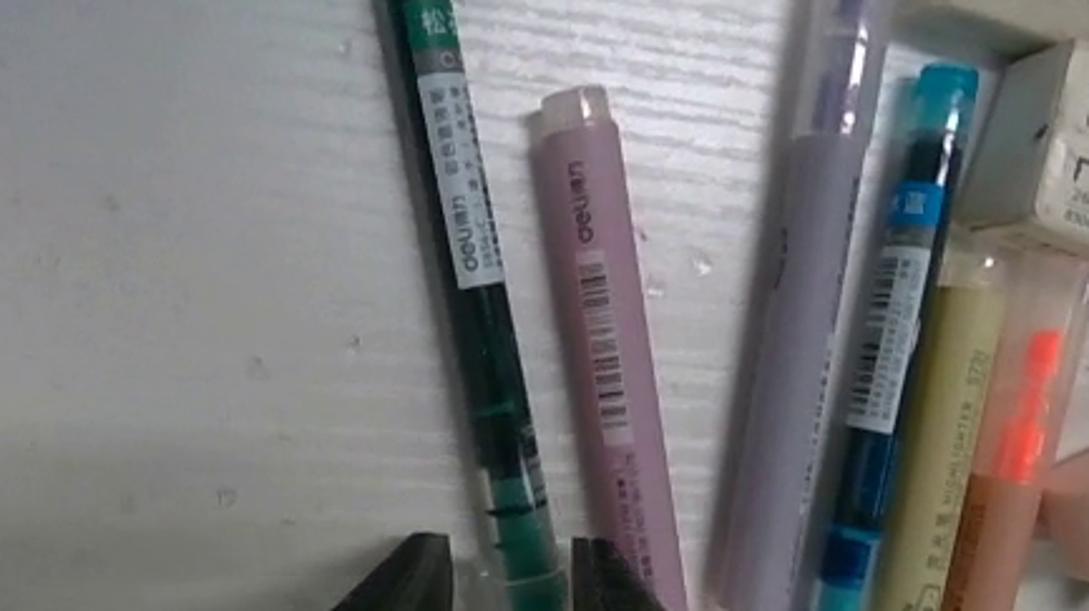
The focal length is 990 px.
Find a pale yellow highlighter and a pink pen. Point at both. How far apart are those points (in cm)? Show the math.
Pale yellow highlighter: at (934, 499), depth: about 16.1 cm
Pink pen: at (609, 348), depth: about 14.9 cm
Difference across the image: about 5.9 cm
Depth difference = 16.1 - 14.9 = 1.2 cm
Total distance = sqrt(difference across the image^2 + depth difference^2) = sqrt(5.9^2 + 1.2^2) = 6.0 cm
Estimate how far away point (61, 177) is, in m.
0.13
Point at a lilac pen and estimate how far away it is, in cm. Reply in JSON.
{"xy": [813, 235], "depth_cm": 15.2}
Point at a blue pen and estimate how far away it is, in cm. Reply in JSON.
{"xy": [881, 373], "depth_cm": 15.7}
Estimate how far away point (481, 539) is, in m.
0.15
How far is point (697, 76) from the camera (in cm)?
15.2
